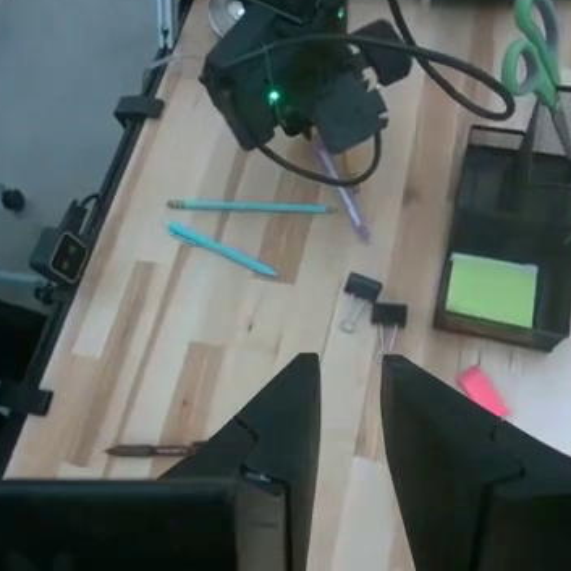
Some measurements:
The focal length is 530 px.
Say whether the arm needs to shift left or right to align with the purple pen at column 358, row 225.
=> Pretty sure it's right.
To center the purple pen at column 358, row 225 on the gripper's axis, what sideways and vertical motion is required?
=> The gripper should go 0.049 m right and 0.078 m down.
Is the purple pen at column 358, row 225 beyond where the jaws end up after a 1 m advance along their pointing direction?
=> No
